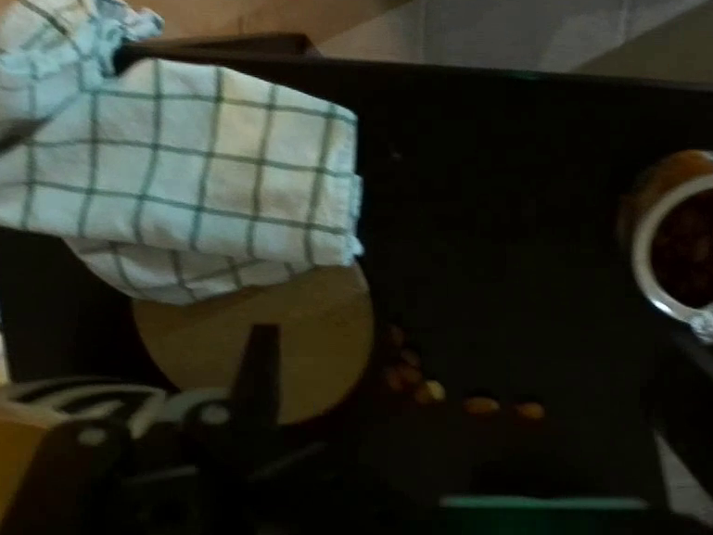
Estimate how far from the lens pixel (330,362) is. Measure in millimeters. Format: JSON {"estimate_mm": 490}
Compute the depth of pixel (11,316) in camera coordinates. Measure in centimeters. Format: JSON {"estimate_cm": 54.8}
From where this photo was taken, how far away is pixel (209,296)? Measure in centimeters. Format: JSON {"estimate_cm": 46.8}
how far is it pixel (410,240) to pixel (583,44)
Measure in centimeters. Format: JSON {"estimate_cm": 78.9}
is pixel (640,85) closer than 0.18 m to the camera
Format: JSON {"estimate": false}
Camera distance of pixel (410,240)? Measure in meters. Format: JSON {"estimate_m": 0.455}
